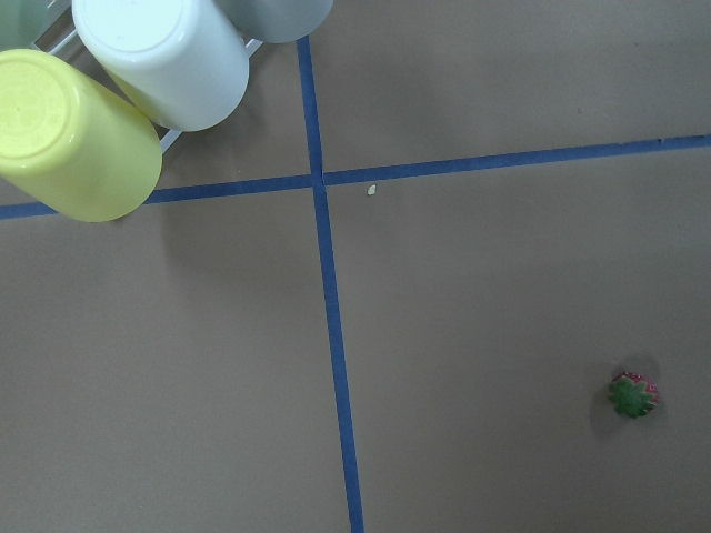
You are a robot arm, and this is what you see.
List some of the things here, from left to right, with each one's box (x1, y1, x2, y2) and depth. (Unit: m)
yellow plastic cup: [0, 50, 162, 222]; 0.226 m
white dish rack: [32, 0, 262, 153]; 0.379 m
white plastic cup: [72, 0, 249, 131]; 0.243 m
red strawberry: [609, 372, 659, 418]; 0.365 m

